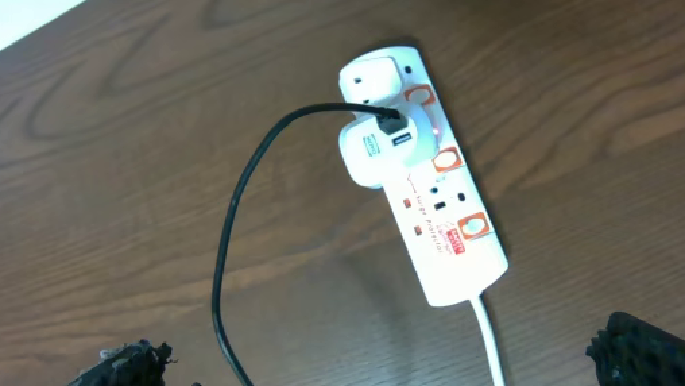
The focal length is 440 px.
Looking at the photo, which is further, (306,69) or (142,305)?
(142,305)

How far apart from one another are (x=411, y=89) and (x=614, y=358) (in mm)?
280

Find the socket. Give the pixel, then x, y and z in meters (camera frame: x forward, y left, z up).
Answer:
(429, 201), at (0.327, -0.066, -0.007)

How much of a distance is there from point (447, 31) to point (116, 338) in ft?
1.373

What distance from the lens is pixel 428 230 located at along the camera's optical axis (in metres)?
0.325

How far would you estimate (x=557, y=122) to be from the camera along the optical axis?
0.330 metres

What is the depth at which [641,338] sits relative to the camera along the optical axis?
7.7cm

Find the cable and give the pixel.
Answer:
[219, 270]

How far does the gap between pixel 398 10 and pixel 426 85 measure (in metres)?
0.084

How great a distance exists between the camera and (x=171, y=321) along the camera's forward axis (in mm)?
415

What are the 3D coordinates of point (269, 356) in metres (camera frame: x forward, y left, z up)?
(0.382, 0.064, -0.144)

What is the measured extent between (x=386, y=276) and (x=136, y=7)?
372 mm

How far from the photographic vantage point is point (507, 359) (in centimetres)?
32.3

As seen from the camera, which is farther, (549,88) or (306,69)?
(306,69)

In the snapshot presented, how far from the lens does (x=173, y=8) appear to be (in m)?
0.448

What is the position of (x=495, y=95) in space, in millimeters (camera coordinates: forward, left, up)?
(346, -123, 78)

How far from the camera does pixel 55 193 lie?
0.472 metres

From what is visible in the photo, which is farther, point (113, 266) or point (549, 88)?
point (113, 266)

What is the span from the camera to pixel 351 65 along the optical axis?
0.360 meters
